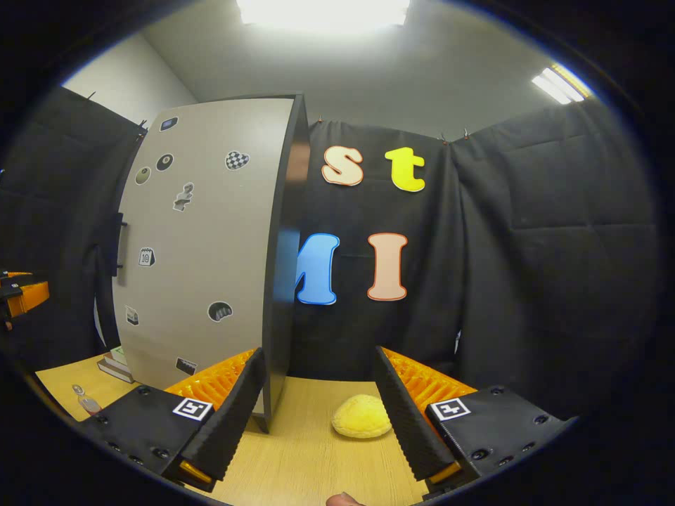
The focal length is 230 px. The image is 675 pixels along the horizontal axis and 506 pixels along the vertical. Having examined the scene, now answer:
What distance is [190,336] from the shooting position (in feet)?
1.168

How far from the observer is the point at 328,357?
0.930m

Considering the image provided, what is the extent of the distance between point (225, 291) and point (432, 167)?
3.439 feet

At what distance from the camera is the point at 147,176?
0.355 metres

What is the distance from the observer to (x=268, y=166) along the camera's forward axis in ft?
1.249

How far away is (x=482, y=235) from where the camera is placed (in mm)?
783

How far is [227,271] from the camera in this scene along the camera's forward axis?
36.9 cm

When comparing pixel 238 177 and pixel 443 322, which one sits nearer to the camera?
pixel 238 177

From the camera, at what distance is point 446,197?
91.1 centimetres

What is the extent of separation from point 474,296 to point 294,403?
0.809 meters

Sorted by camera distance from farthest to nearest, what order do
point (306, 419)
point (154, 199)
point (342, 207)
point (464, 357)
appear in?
point (342, 207), point (464, 357), point (306, 419), point (154, 199)

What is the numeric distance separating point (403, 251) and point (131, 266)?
955 millimetres

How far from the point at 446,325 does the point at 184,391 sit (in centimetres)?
96.8

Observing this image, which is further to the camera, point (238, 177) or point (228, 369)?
point (238, 177)

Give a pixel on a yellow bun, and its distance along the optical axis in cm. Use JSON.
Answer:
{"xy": [362, 425], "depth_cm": 45.8}

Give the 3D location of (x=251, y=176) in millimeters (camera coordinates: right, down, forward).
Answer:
(-159, -166, 377)

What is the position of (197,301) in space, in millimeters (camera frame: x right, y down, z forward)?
(-267, 106, 361)

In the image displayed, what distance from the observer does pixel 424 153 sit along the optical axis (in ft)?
3.186
